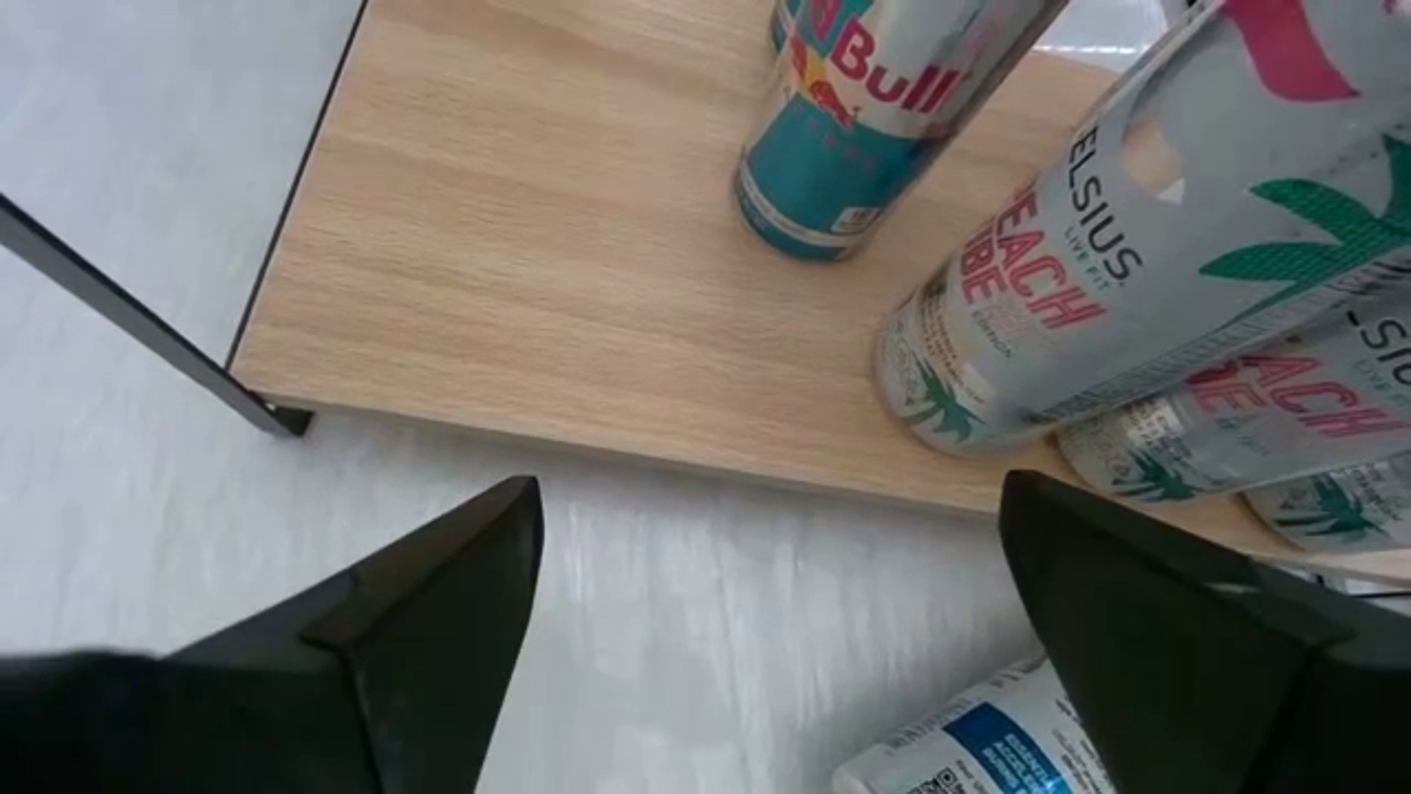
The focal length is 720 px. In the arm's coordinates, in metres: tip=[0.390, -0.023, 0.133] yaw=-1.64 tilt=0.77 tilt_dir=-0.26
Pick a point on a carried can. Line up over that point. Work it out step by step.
Carried can: pixel (1290, 411)
Spot straight below the gripper: (655, 610)
Gap right in the image ~ 0.129 m
Gap up in the image ~ 0.034 m
Image right, in the arm's axes = (cos(yaw), sin(yaw)) = (cos(-1.64), sin(-1.64)) = (-0.069, -0.998)
Image up, in the arm's axes = (-sin(yaw), cos(yaw)) = (0.998, -0.069)
Move = gap right * image right + gap up * image up = 0.129 * (-0.069, -0.998) + 0.034 * (0.998, -0.069) = (0.025, -0.131) m
Target = tip + move = (0.390, -0.023) + (0.025, -0.131) = (0.415, -0.154) m
Length of the move = sqrt(0.025**2 + (-0.131)**2) = 0.133 m
Lined up before the move (within 0.02 m)? 0.133 >= 0.02, so no
